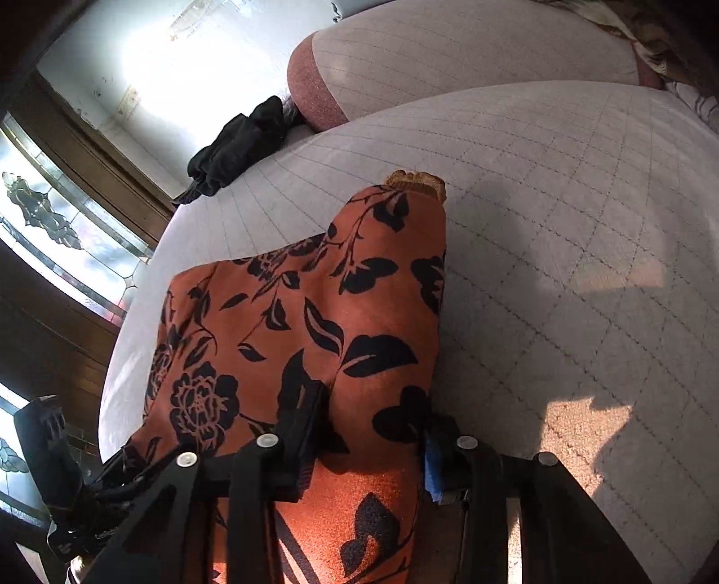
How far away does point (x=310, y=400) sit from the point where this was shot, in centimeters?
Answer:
Around 9.8cm.
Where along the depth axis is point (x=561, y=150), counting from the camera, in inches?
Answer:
Somewhere near 6.7in.
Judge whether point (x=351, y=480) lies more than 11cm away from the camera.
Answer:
no
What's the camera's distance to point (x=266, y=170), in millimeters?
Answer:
427mm from the camera.
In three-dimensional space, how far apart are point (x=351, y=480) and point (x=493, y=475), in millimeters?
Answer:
Around 45mm.
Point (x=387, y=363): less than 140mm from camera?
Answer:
yes
